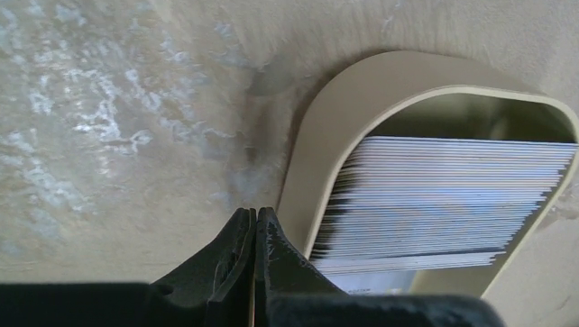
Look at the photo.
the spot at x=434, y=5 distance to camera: 14.4cm
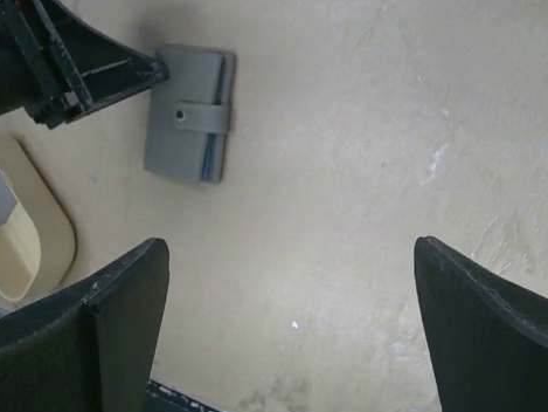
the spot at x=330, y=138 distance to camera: 35.6cm
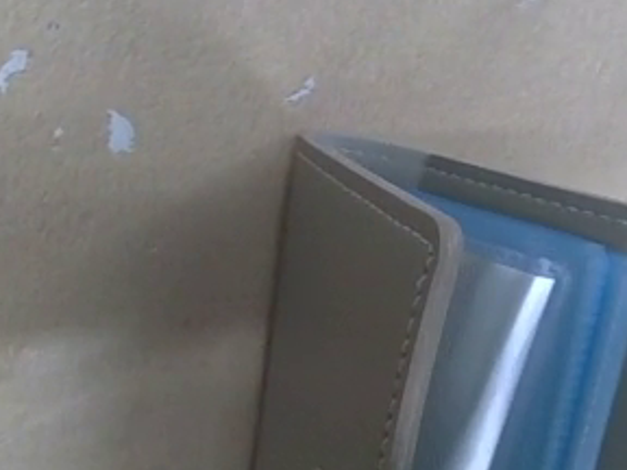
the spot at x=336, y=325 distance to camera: 15.6cm
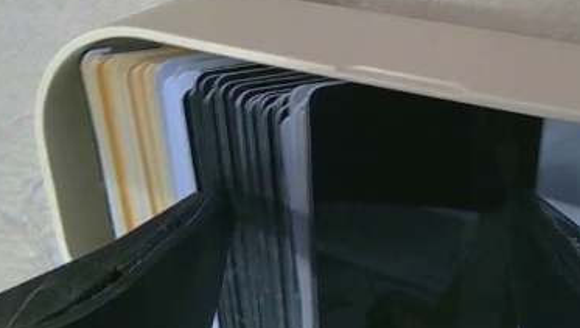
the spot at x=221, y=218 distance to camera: 14.5cm
